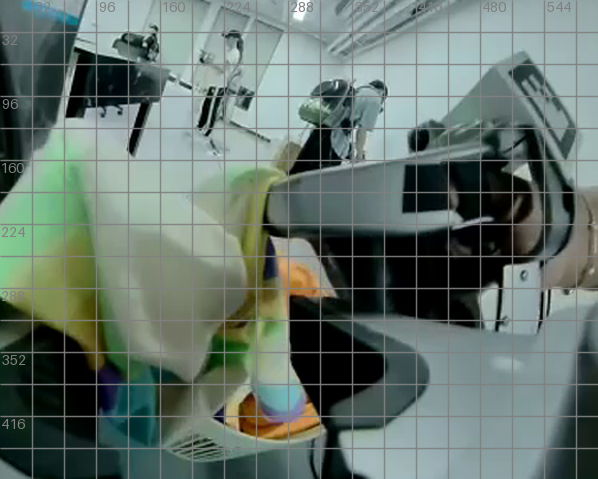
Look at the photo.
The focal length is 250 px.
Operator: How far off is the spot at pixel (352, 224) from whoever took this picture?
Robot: 7.9 cm
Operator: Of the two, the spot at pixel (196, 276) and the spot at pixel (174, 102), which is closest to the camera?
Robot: The spot at pixel (196, 276)
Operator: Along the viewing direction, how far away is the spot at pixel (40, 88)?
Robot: 9.3 cm
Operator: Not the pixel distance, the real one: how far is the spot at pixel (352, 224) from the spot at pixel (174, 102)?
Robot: 309.2 cm
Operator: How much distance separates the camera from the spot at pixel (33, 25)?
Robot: 5.6 cm
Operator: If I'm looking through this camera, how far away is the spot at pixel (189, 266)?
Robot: 8.5 cm
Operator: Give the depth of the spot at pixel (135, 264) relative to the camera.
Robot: 7.4 cm
